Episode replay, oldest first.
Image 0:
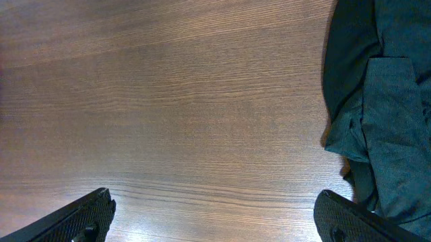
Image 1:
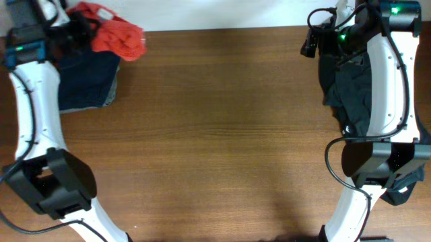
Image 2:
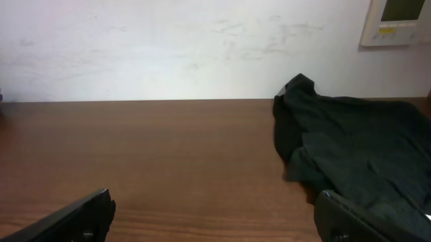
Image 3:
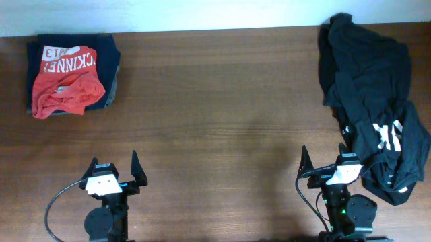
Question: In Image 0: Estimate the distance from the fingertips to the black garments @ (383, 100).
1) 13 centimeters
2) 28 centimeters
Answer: 2

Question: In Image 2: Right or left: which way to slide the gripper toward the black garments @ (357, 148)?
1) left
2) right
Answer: 2

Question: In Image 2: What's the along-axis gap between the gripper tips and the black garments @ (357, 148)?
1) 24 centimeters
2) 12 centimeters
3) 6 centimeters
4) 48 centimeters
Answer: 1

